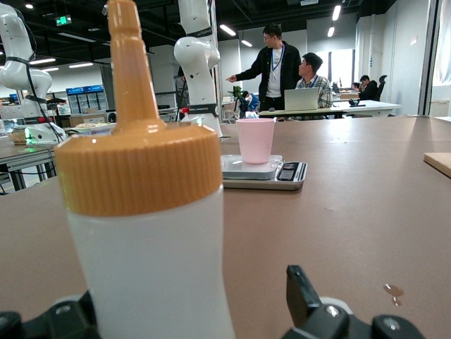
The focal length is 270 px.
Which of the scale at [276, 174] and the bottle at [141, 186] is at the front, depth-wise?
The bottle
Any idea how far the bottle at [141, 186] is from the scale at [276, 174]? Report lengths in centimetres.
45.6 cm
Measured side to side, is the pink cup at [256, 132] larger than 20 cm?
No
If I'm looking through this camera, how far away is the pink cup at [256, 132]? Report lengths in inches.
20.2 in
